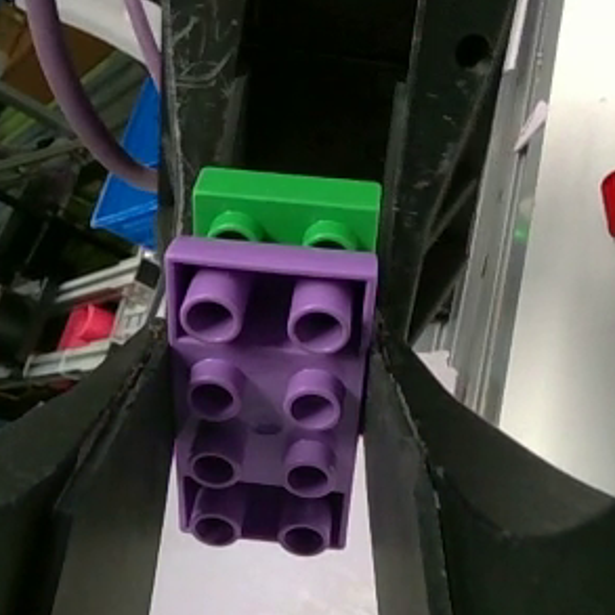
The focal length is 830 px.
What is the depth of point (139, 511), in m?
0.111
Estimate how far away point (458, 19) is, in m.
0.173
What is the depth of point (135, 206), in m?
1.034
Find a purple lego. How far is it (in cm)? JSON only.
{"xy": [269, 322], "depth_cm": 12.9}
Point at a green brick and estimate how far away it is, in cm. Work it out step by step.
Location: (282, 208)
Opposite edges: (193, 200), (379, 218)
Size in pixels = √((379 − 193)² + (218 − 200)²) = 187 px
Real size ≈ 3.1 cm
Distance from the camera = focal length × real size ÷ size in pixels = 830 × 3.1 ÷ 187 = 13.8 cm
